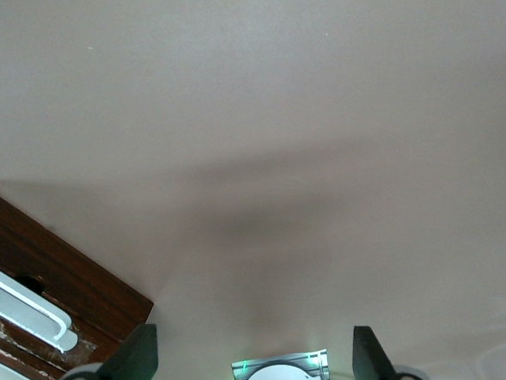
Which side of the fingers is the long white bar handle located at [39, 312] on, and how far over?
left 29.9 centimetres
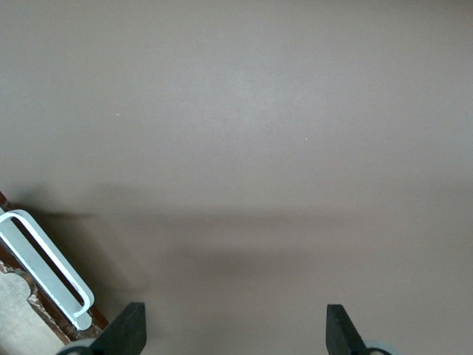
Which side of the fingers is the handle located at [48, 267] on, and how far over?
left 28.5 centimetres
